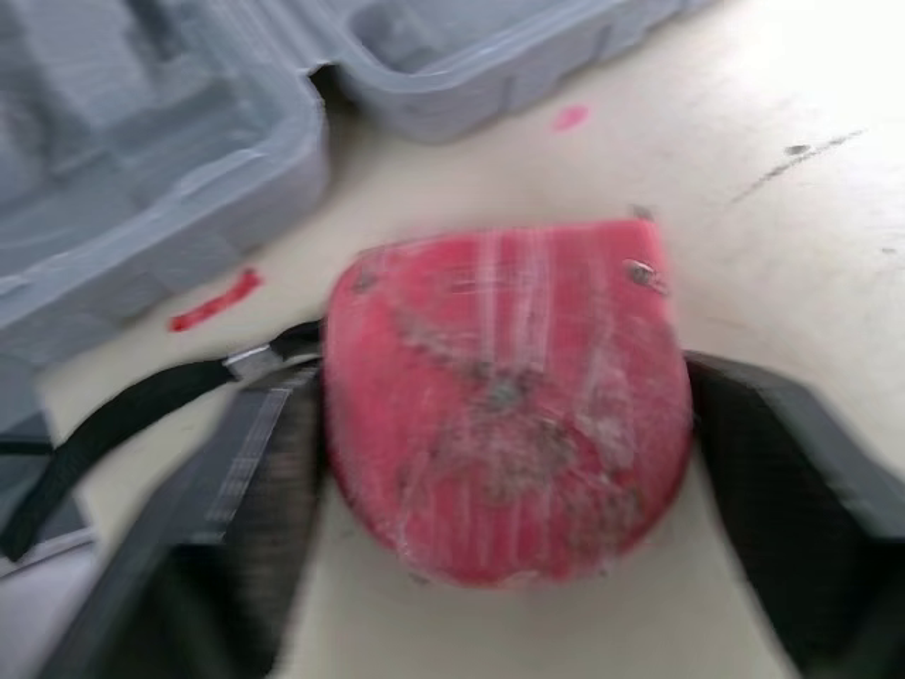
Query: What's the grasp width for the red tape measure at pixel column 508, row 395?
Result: That'd be about 5.6 cm.
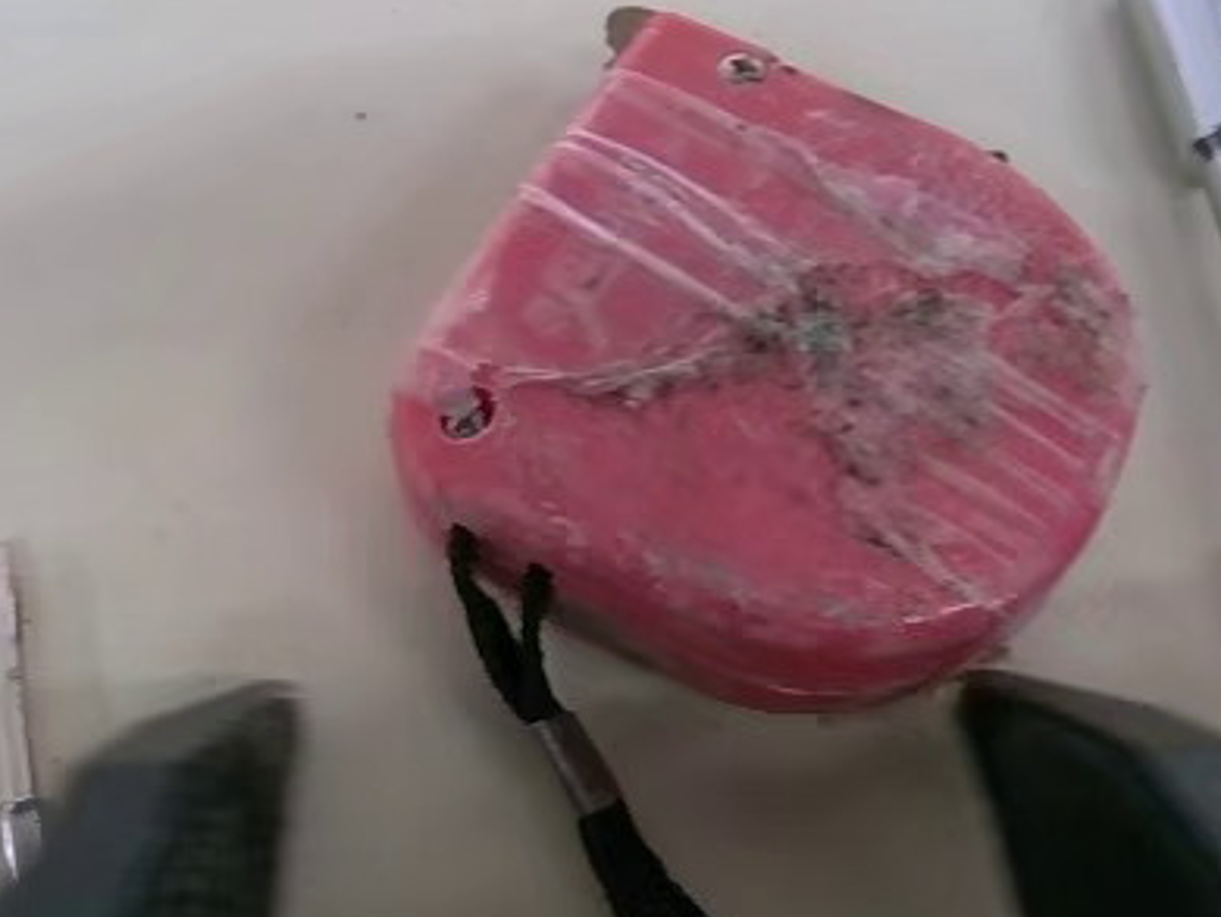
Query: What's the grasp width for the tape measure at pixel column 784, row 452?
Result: That'd be about 5.6 cm.
